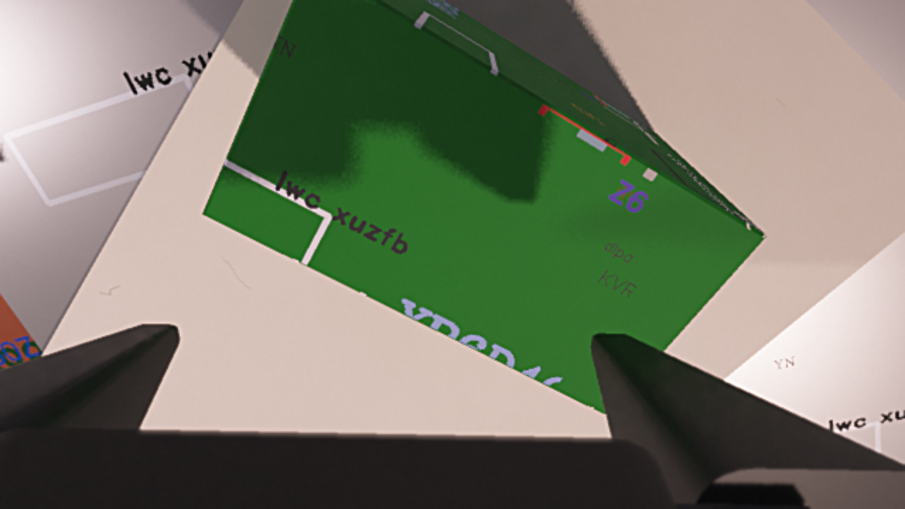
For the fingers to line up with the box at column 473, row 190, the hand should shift 1.8 centimetres right.
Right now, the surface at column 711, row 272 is 8.3 centimetres from the gripper tips.
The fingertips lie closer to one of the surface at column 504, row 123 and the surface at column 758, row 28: the surface at column 504, row 123.
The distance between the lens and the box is 14.0 centimetres.
